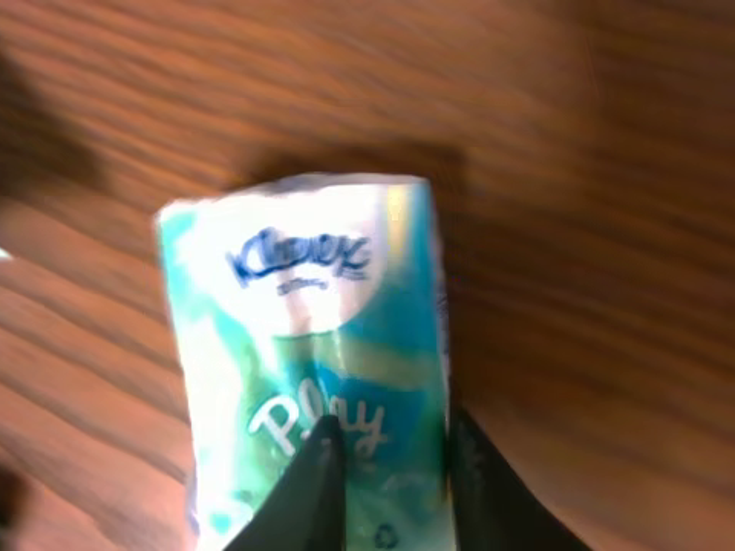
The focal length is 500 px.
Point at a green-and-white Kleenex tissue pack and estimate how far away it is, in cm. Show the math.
Pixel: (303, 291)
Endpoints: (185, 379), (447, 356)
Span in pixels = √((447 − 185)² + (379 − 356)²) = 263 px
Physical span ≈ 5.1 cm
Distance from the camera = focal length × physical span / span in pixels = 500 × 5.1 / 263 = 9.7 cm
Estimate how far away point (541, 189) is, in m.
0.112
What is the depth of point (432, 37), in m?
0.115
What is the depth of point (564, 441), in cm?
11.3
